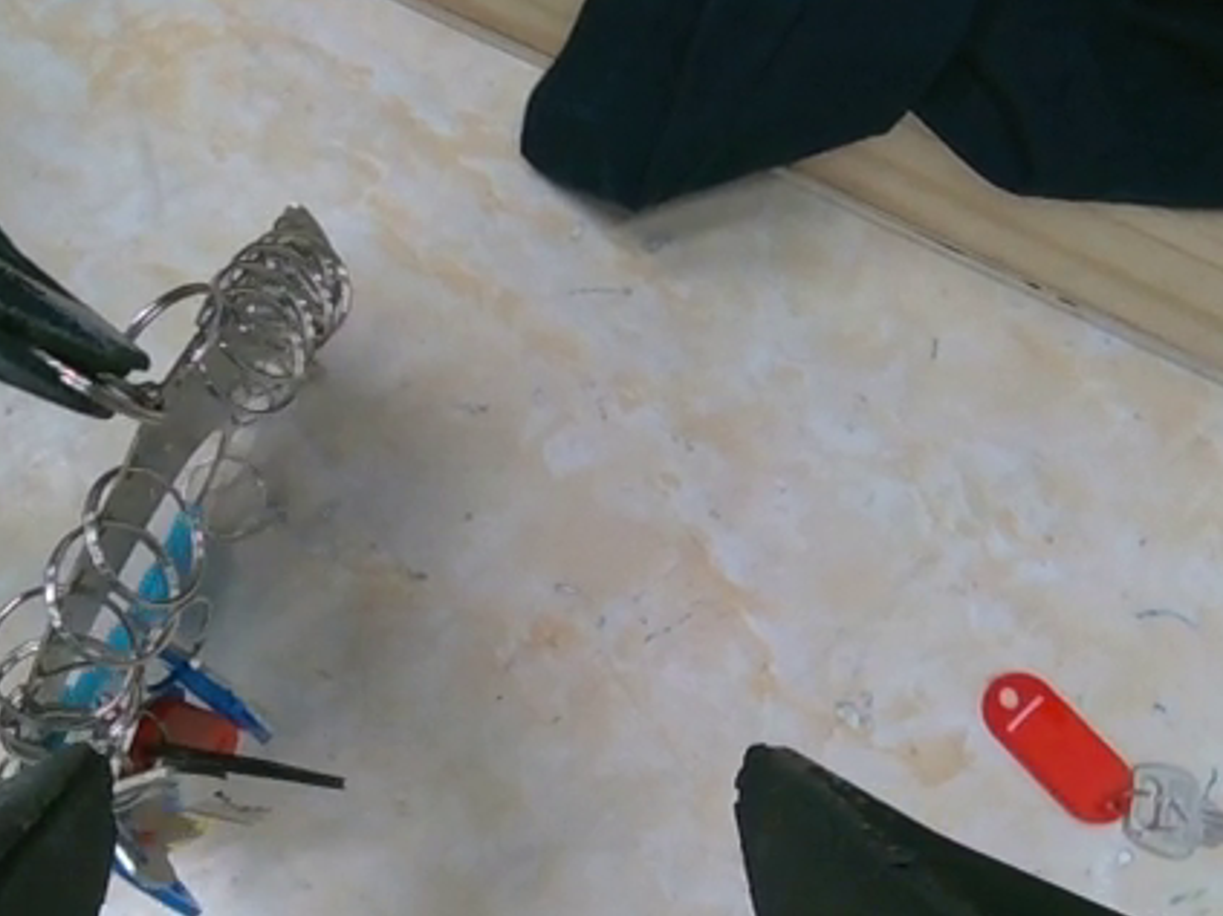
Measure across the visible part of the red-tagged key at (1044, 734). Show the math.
Physical size: about 5.0 cm
Endpoints: (991, 681), (1124, 814)
Size in the image = sqrt((1124 - 991)^2 + (814 - 681)^2) = 188 px
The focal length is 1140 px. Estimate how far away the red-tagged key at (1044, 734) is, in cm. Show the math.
Depth = focal length * physical size / size in the image = 1140 * 5.0 / 188 = 30.3 cm
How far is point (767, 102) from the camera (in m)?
0.30
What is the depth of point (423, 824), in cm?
30.2
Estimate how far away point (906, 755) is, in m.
0.31
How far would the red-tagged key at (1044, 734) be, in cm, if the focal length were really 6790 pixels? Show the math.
Depth = focal length * physical size / size in the image = 6790 * 5.0 / 188 = 180.6 cm
